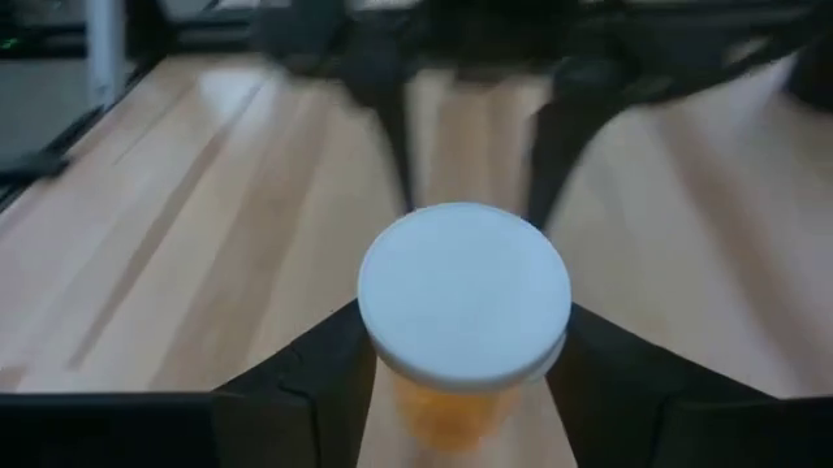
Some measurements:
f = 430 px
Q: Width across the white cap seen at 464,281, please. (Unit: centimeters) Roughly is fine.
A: 4 centimeters
